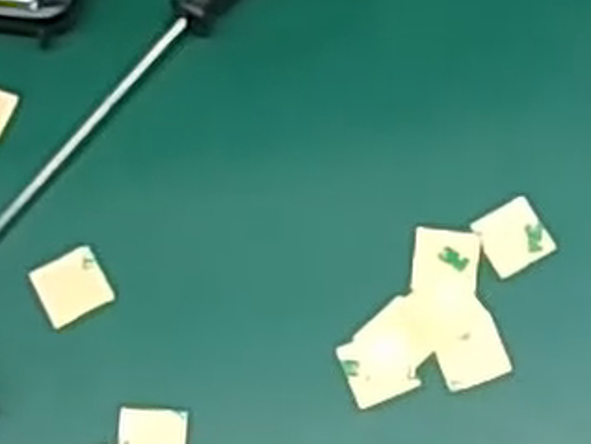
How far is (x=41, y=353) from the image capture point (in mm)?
324

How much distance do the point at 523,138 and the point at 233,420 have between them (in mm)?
97

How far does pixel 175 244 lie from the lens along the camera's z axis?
0.332m

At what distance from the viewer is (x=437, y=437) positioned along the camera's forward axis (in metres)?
0.312

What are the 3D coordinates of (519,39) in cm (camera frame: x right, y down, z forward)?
(5.6, -4.6, 34.1)

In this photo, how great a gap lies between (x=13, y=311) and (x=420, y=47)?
117 millimetres

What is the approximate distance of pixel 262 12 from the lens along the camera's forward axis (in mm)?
346

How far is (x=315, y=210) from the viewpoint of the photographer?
33.2 cm

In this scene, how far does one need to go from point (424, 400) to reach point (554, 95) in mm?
82

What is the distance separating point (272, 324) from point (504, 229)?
2.35 inches

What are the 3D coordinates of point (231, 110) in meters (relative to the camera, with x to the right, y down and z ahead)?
(-0.016, -0.028, 0.341)

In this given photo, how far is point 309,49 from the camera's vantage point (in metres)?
0.343

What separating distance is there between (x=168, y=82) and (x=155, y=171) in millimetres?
23

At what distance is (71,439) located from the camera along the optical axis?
1.037ft

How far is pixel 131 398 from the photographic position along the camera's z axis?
0.319 metres

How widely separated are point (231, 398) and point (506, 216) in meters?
0.078

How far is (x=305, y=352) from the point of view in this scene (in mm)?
320

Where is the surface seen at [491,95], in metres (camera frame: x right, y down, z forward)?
(0.048, -0.031, 0.337)
